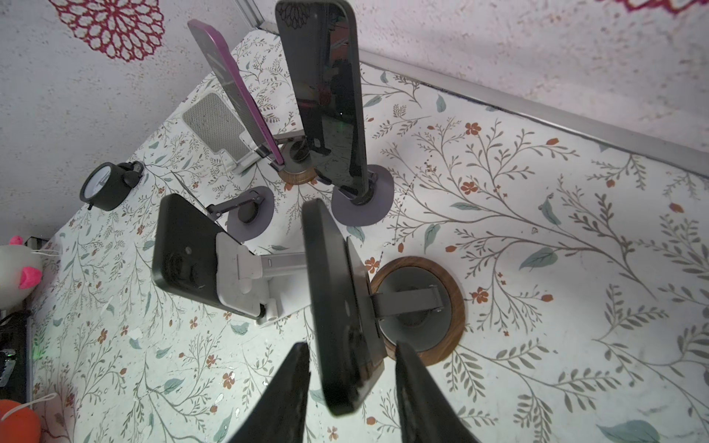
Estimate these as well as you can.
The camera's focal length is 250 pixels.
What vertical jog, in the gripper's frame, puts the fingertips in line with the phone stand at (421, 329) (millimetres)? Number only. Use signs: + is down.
99
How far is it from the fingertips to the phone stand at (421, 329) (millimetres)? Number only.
150
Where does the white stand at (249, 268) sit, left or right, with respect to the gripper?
left
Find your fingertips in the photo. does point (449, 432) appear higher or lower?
lower
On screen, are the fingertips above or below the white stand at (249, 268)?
below
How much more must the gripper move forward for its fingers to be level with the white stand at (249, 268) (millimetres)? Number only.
124
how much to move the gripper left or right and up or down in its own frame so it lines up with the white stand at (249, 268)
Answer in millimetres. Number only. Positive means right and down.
(-93, 58)
